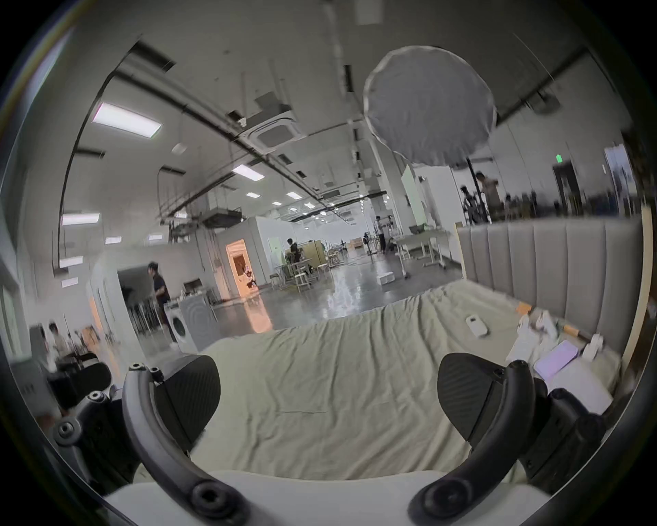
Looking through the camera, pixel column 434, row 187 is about 309 centimeters away.
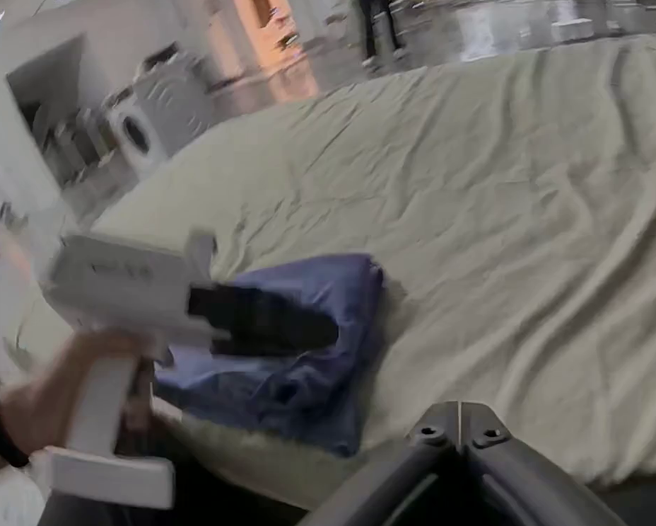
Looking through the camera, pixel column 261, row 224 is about 65 centimeters away.
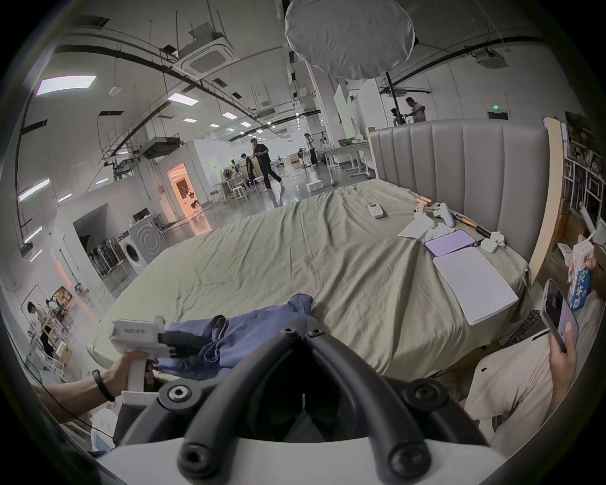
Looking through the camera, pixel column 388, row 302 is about 34 centimeters away.
